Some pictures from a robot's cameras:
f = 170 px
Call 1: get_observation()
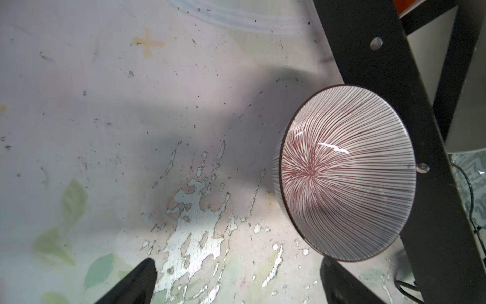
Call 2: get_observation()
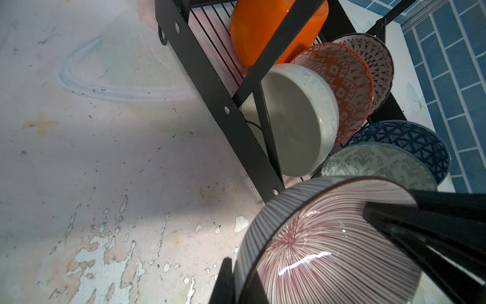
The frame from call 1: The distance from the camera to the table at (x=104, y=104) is 5.5 inches.
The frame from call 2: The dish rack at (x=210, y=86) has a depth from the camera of 7.2 inches.
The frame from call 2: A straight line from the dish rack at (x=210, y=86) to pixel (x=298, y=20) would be 4.4 inches long.
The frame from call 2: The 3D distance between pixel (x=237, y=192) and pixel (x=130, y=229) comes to 4.9 inches.
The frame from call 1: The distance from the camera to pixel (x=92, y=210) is 5.3 inches.
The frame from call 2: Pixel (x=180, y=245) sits 7.5 inches from the camera.
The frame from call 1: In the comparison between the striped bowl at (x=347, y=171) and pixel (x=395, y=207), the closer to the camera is pixel (x=395, y=207).
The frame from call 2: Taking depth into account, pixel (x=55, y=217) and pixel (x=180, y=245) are 4.7 inches apart.
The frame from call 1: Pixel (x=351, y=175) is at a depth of 6.1 inches.
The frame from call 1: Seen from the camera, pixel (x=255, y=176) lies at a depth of 6.5 inches.
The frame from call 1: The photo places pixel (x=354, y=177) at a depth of 6.1 inches.
